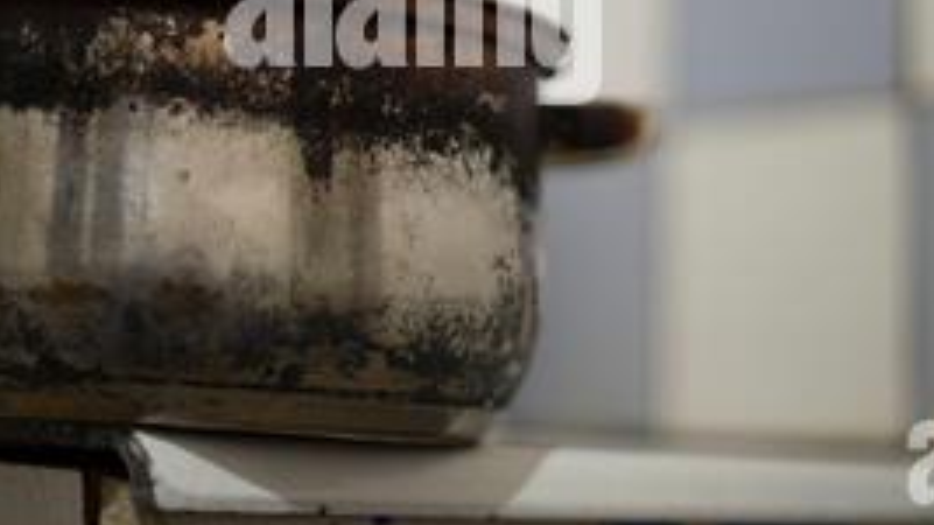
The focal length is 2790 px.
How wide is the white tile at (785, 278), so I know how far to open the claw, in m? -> 0.153
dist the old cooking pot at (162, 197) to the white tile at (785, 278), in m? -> 0.551
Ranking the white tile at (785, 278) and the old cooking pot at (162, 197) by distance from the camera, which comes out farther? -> white tile
